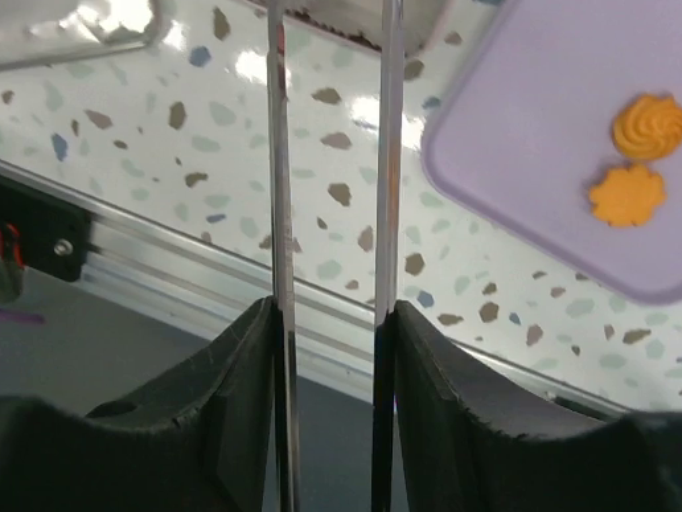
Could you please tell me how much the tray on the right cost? Sorry, the photo can't show its price.
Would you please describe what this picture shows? The picture shows a gripper's two fingers over a white speckled surface, with a purple tray holding two orange, ridged pieces on the right and parts of clear or greyish containers along the top edge.
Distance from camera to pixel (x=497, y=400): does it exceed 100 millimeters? No.
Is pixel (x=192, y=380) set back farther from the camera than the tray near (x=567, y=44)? No.
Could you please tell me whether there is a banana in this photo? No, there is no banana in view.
